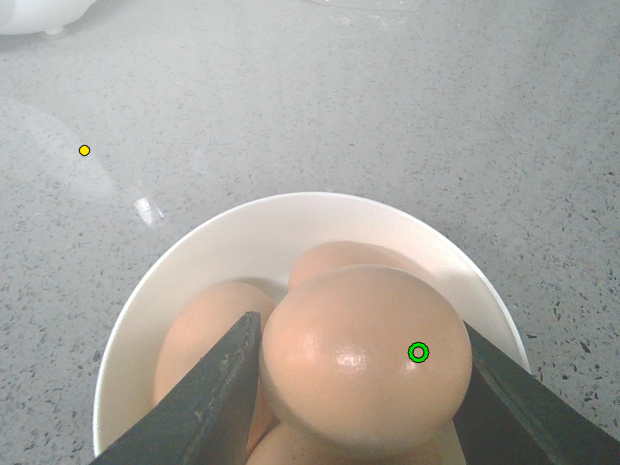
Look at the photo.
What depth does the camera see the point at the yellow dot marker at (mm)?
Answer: 216 mm
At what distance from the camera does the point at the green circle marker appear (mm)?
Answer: 73 mm
